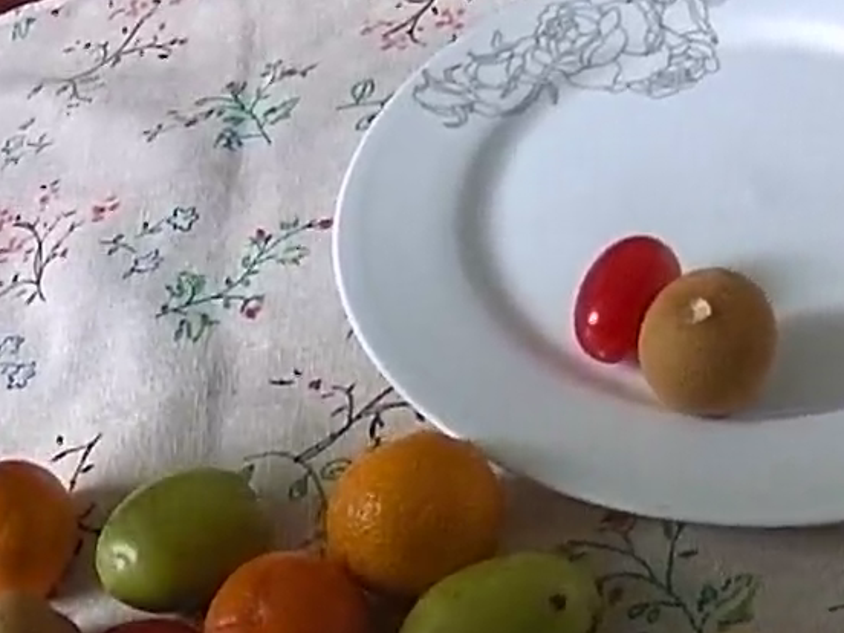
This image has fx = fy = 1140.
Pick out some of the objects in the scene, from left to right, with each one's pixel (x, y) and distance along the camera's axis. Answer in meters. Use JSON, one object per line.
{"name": "red cherry tomato", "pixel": [615, 294], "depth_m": 0.232}
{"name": "brown round fruit", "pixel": [708, 340], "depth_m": 0.208}

